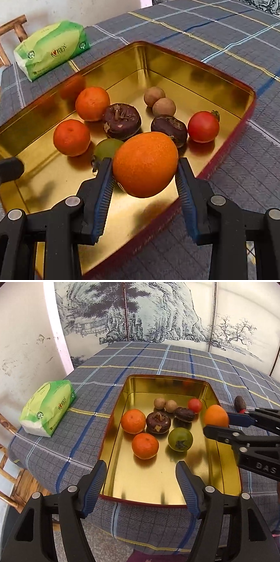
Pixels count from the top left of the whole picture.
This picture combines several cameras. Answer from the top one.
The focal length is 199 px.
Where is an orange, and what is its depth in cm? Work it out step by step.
Position in the image: (145, 164)
Edge pixels: (119, 184), (174, 143)
Size in the image = sqrt((174 - 119)**2 + (184 - 143)**2) = 69 px
Physical size ~ 3.8 cm
Distance = focal length * physical size / size in the image = 199 * 3.8 / 69 = 11.0 cm
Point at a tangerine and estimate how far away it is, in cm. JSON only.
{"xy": [71, 137], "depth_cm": 18.2}
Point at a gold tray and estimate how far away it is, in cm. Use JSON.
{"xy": [226, 84], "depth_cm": 19.4}
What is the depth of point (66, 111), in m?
0.236
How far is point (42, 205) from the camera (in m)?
0.163
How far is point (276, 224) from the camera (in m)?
0.057
